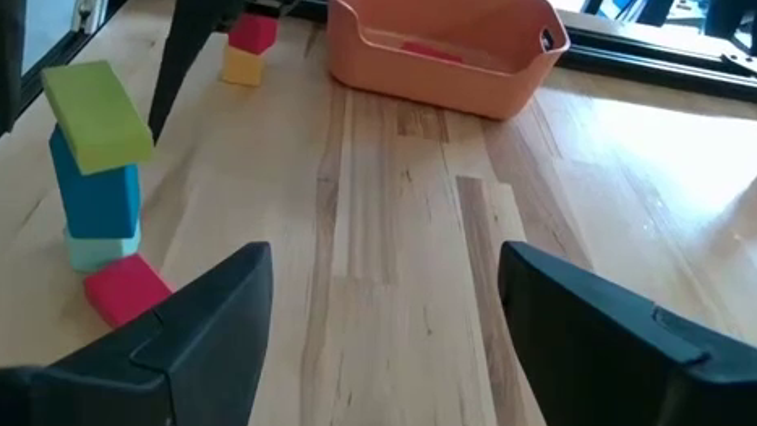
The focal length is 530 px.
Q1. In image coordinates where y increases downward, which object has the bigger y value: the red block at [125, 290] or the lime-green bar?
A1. the red block

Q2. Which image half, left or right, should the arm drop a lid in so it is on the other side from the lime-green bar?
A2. right

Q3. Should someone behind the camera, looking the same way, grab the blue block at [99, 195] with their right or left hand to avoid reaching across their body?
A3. left

